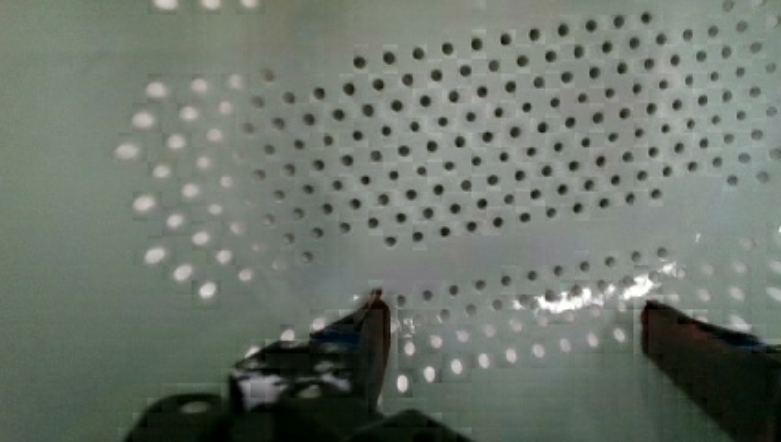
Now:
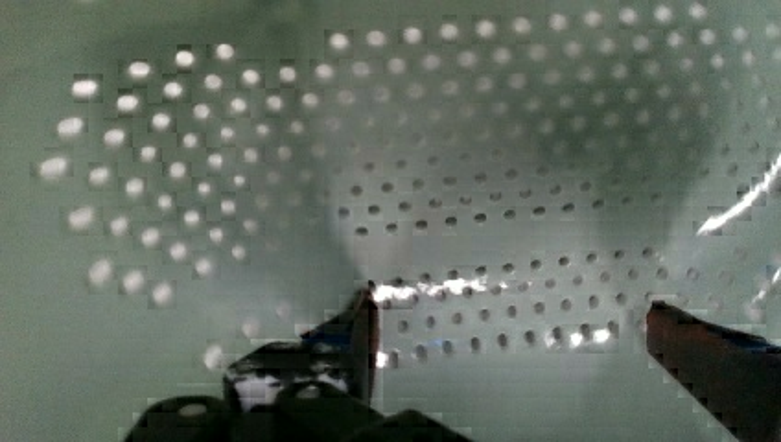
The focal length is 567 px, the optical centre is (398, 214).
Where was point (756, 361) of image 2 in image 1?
on the gripper
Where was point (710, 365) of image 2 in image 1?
on the gripper
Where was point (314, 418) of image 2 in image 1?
on the gripper
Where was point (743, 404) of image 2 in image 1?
on the gripper
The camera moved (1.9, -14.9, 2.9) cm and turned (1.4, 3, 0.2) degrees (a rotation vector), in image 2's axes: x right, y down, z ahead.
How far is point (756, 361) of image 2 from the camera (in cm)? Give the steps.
In image 1: it moves with the camera, so can't triangulate
Depth ≈ 12.1 cm
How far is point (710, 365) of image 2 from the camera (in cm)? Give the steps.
In image 1: it moves with the camera, so can't triangulate
Depth ≈ 13.9 cm
